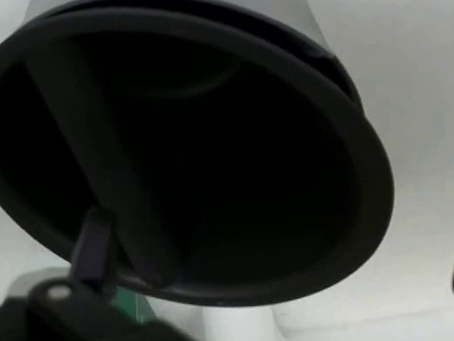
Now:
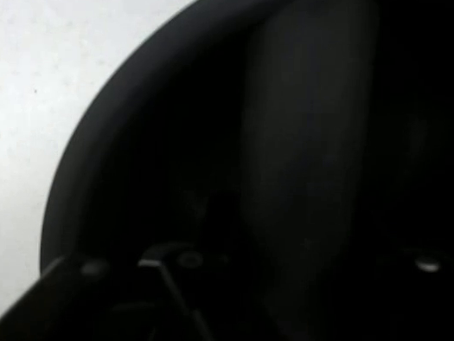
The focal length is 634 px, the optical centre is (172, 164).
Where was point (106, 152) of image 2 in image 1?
moved
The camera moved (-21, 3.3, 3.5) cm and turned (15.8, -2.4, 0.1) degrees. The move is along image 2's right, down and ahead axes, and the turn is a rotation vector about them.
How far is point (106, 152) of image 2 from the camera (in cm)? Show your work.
Match in image 1: it moved, so can't triangulate
Estimated depth ≈ 14.2 cm
